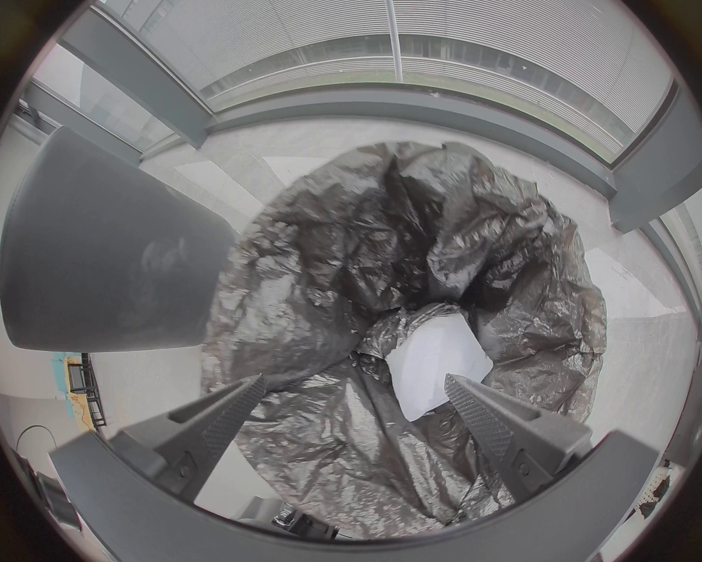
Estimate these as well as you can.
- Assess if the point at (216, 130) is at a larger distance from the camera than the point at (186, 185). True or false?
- false
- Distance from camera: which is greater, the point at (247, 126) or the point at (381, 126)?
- the point at (247, 126)
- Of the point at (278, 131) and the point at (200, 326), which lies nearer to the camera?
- the point at (200, 326)
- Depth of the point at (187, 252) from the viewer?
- 22.0 centimetres
